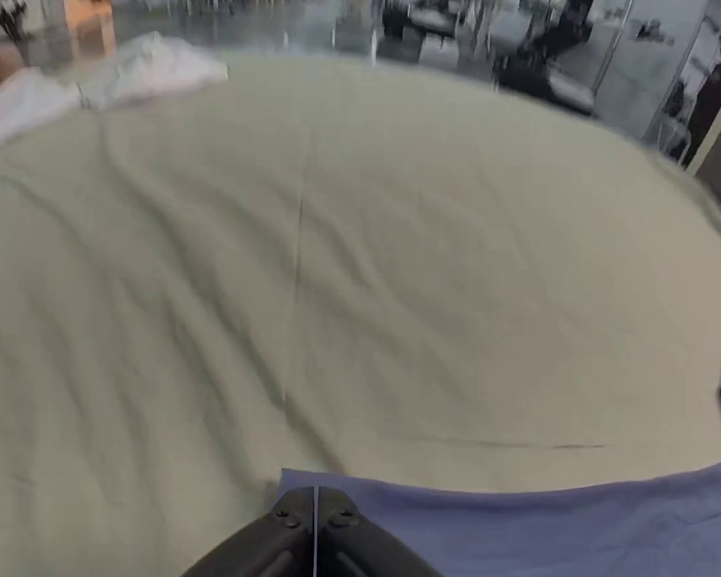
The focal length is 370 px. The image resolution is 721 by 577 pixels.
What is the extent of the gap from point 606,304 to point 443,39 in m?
3.264

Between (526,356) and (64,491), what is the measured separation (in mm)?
285

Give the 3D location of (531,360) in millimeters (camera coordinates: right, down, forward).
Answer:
(117, 46, 234)

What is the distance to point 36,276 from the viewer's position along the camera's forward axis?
0.656 ft

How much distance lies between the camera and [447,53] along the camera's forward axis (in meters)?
2.721

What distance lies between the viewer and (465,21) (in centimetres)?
329.9

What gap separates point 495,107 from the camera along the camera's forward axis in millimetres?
602

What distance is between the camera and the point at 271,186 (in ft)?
1.002

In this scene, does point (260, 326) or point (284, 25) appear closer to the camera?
point (260, 326)

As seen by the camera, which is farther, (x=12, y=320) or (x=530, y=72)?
(x=530, y=72)

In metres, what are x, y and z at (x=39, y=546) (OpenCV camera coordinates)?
(-0.152, 0.120, 0.101)

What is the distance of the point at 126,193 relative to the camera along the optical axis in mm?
271

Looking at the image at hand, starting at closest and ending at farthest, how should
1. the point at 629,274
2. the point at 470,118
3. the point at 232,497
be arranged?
the point at 232,497 → the point at 629,274 → the point at 470,118

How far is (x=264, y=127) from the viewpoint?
1.254 feet

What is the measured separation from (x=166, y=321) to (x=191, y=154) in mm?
203

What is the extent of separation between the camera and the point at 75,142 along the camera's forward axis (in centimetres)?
32.5

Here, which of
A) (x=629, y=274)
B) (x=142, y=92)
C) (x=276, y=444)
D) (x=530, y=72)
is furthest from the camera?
(x=530, y=72)

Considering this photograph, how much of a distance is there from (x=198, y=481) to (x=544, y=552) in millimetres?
184

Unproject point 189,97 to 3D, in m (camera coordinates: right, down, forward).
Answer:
(-0.218, -0.263, 0.425)

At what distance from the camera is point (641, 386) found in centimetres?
24.2

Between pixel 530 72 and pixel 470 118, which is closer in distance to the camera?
pixel 470 118

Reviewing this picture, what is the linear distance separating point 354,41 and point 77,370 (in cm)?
336.1

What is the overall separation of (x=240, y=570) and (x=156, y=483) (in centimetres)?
11.2
